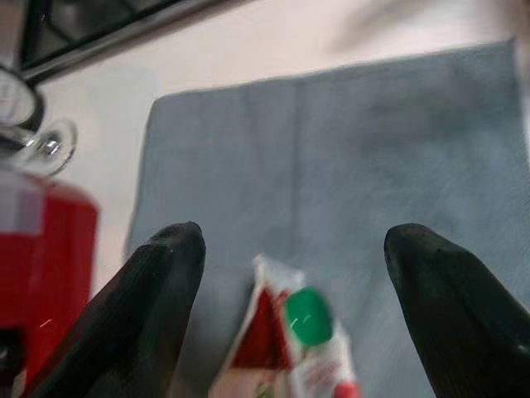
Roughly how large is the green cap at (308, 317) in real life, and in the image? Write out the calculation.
Physical span ≈ 3.0 cm
Edges: (296, 291), (321, 343)
Span in the image = √((321 - 296)² + (343 - 291)²) = 58 px
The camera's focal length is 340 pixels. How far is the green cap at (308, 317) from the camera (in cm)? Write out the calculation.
Depth = focal length × physical span / span in the image = 340 × 3.0 / 58 = 17.6 cm
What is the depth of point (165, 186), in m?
0.291
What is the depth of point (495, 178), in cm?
18.9
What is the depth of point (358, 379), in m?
0.195
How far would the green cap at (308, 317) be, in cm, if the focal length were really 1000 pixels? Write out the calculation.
Depth = focal length × physical span / span in the image = 1000 × 3.0 / 58 = 51.7 cm
